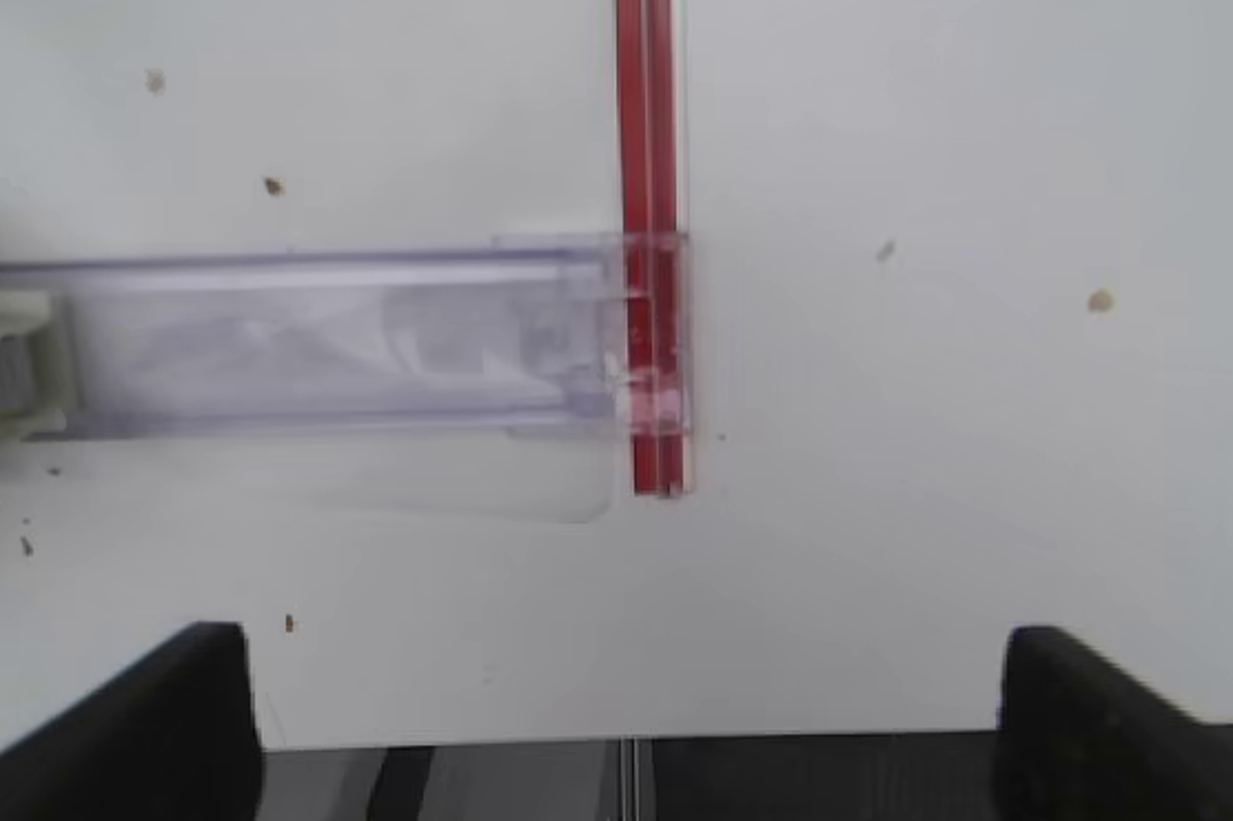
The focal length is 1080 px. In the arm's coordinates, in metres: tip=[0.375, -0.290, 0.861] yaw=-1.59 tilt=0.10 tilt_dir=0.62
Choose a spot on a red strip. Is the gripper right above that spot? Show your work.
Red strip: pixel (646, 342)
Spot straight below the gripper: (653, 429)
Error right in the image: about -0.002 m
Error up in the image: about 0.017 m
Image right, in the arm's axes = (cos(yaw), sin(yaw)) = (cos(-1.59), sin(-1.59)) = (-0.019, -1.000)
Image up, in the arm's axes = (-sin(yaw), cos(yaw)) = (1.000, -0.019)
Move = error right * image right + error up * image up = -0.002 * (-0.019, -1.000) + 0.017 * (1.000, -0.019) = (0.017, 0.002) m
Target = tip + move = (0.375, -0.290) + (0.017, 0.002) = (0.392, -0.288) m
Distance to move = sqrt(0.017^2 + 0.002^2) = 0.017 m
Lined up (within 0.02 m)? 0.017 < 0.02, so yes
